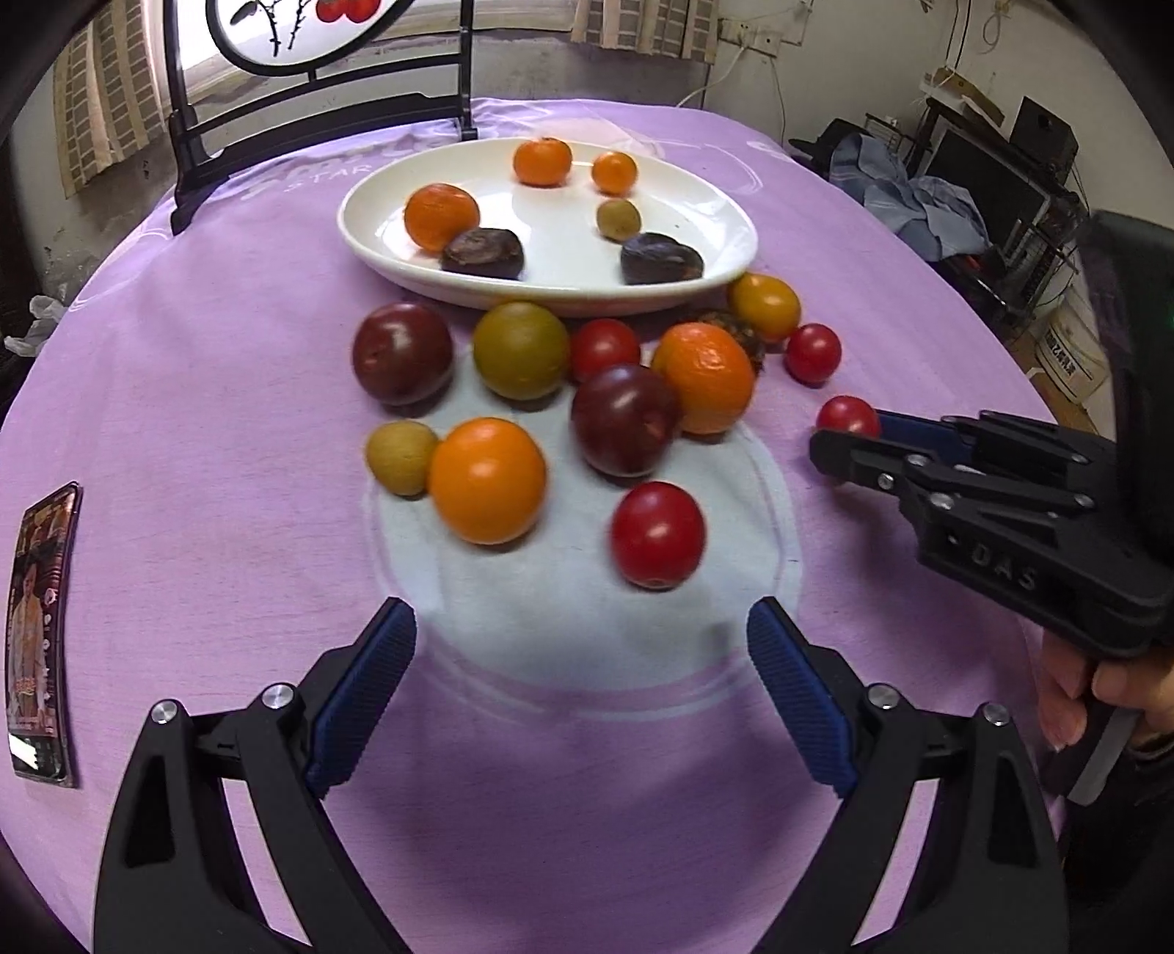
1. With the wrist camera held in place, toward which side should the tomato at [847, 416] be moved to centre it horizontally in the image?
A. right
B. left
B
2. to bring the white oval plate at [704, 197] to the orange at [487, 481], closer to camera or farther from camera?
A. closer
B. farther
A
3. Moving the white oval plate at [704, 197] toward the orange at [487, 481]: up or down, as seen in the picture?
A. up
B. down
B
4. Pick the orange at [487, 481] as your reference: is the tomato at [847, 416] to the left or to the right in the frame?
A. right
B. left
A
